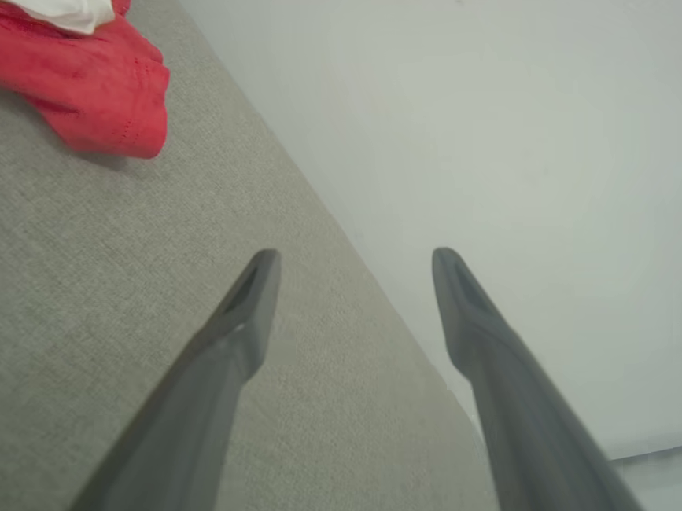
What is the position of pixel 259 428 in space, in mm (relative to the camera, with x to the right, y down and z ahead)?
(-49, 104, 239)

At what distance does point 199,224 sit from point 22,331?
0.116 m

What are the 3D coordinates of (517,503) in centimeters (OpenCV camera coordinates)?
(2.7, 3.8, 5.8)

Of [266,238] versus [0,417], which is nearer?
[0,417]

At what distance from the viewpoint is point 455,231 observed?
2.234ft

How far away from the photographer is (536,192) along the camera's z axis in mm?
618

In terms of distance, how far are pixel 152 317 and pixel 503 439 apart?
0.621 feet

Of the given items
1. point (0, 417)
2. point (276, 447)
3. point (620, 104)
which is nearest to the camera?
point (0, 417)

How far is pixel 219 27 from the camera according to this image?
53.7 centimetres

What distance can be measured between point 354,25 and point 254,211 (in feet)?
1.167

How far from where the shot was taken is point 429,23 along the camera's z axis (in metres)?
0.497

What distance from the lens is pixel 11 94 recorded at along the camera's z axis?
0.594 feet

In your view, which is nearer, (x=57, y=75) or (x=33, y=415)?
(x=33, y=415)

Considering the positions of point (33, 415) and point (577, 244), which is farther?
point (577, 244)

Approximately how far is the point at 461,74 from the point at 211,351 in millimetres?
568

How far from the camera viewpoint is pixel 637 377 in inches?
33.03

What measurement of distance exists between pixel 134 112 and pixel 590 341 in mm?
917

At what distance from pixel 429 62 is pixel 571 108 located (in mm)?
225

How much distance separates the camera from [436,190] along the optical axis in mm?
639

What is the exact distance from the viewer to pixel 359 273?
0.464 m

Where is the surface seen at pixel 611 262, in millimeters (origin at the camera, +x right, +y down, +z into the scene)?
(505, 15, 678)

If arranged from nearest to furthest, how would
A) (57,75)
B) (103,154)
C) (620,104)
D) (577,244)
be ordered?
(57,75) → (103,154) → (620,104) → (577,244)

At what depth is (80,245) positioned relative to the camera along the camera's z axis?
18.7cm
